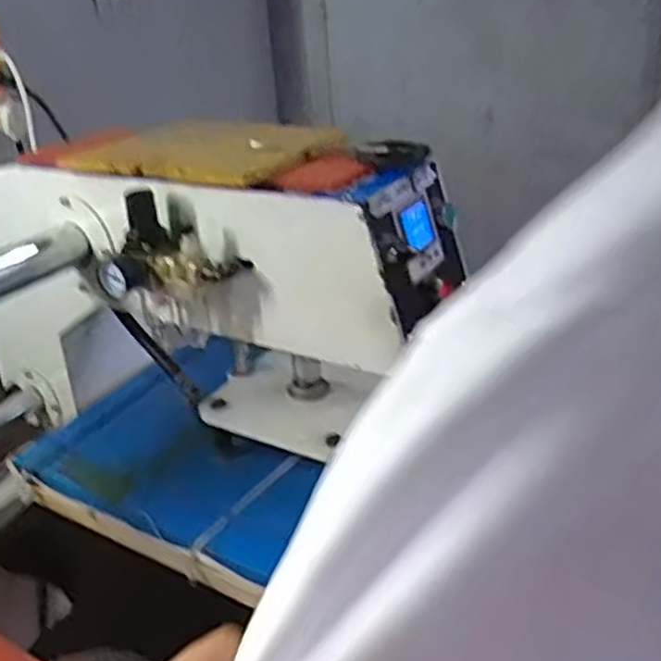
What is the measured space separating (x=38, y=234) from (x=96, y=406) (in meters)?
0.25

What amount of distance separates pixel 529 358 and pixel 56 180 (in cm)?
69.3

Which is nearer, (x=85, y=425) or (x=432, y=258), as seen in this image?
(x=432, y=258)

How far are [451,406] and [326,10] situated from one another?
161.0 centimetres

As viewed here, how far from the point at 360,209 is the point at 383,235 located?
3.3 cm

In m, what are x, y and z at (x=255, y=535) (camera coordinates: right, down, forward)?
(-0.080, 0.217, 0.784)

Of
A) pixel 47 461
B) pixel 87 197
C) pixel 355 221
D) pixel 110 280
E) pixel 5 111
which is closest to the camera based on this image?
pixel 355 221

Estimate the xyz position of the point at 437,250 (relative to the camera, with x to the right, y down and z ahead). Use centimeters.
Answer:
(10.3, -7.8, 70.3)

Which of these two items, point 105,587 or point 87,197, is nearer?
point 87,197

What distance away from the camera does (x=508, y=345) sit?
0.23 meters

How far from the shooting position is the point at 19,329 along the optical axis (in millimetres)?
941

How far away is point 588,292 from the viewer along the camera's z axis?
0.727 ft

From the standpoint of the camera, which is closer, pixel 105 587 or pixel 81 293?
pixel 81 293

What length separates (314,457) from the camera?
2.465ft

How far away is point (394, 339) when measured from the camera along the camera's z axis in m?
0.66

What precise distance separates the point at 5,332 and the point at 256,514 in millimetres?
450

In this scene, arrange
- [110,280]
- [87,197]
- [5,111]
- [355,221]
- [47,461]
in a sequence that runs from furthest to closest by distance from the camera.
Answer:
1. [5,111]
2. [47,461]
3. [87,197]
4. [110,280]
5. [355,221]

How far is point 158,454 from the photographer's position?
34.02 inches

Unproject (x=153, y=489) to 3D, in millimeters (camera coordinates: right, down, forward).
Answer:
(-201, 179, 822)

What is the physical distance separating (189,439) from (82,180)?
0.33 m

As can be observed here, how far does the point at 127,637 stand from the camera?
96.2cm

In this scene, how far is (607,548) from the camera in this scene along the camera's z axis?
403 millimetres

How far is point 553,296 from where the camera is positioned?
22.6 centimetres
